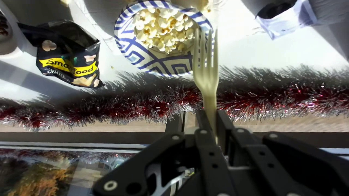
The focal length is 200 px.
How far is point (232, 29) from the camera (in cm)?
30.9
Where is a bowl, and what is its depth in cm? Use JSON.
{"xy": [155, 61], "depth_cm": 35.6}
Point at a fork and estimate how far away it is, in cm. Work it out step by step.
Location: (207, 81)
Opposite edges: (196, 85), (217, 85)
Apparent span = 217 - 196 = 21 px
Actual span ≈ 1.9 cm
Distance = focal length * actual span / apparent span = 200 * 1.9 / 21 = 18.1 cm
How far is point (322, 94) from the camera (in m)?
0.39
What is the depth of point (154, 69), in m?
0.36
